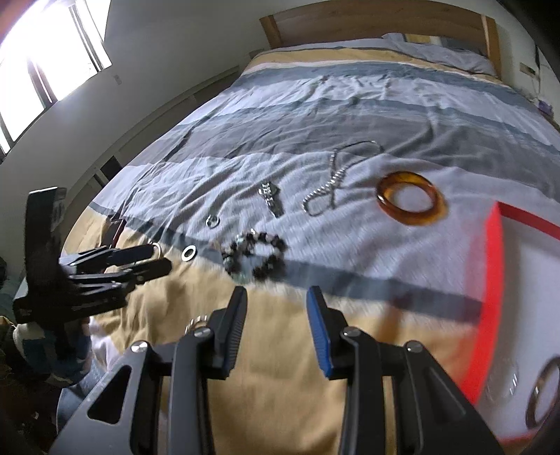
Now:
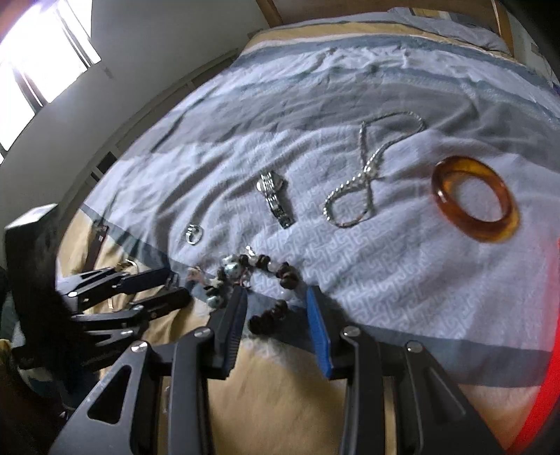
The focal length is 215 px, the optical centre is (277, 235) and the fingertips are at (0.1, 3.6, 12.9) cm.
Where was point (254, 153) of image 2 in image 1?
[256, 169]
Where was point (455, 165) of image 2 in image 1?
[397, 178]
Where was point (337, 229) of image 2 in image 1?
[310, 217]
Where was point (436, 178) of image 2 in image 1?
[379, 187]
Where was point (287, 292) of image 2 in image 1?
[277, 251]
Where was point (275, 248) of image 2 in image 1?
[271, 228]
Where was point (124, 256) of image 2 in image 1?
[147, 240]
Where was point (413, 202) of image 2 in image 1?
[360, 201]
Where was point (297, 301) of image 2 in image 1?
[283, 256]
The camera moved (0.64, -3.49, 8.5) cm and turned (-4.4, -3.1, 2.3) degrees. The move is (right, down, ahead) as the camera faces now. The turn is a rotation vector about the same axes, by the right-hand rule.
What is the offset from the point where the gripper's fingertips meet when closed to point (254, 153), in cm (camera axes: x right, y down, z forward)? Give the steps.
Same point in image 1: (256, 169)
Lens distortion: too large to triangulate
Depth by eye ~ 22.7 cm
Right of the camera ~ -2.5 cm
Down from the camera ~ -9.2 cm
Offset = (right, down, depth) - fingertips = (-2.5, -9.2, 22.7) - (0.1, 3.6, 12.9) = (-2.6, -12.8, 9.8) cm
Would closing now pinch that exact spot? no
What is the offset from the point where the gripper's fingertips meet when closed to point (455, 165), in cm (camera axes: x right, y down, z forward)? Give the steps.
Same point in image 1: (397, 178)
Lens distortion: too large to triangulate
Depth by eye ~ 12.3 cm
Right of the camera ~ 14.6 cm
Down from the camera ~ -5.7 cm
Offset = (right, down, depth) - fingertips = (14.6, -5.7, 12.3) - (0.1, 3.6, 12.9) = (14.5, -9.3, -0.6) cm
Would closing now pinch that exact spot? no
